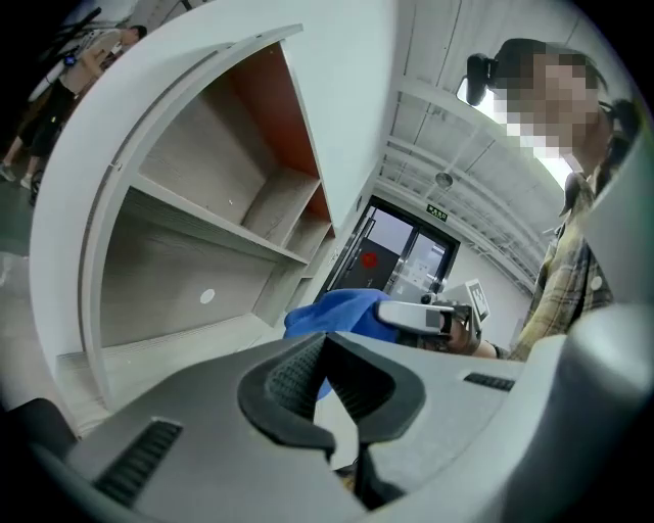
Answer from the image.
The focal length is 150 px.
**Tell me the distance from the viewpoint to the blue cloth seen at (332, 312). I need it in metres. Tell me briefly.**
About 0.158 metres from the camera.

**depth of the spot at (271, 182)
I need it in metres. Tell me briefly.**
Its depth is about 0.383 metres.

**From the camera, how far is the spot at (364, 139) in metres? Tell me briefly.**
I'd estimate 0.887 metres.

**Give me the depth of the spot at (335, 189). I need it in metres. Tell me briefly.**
The spot at (335, 189) sits about 0.904 metres away.

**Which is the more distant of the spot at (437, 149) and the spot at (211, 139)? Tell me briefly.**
The spot at (437, 149) lies farther out.

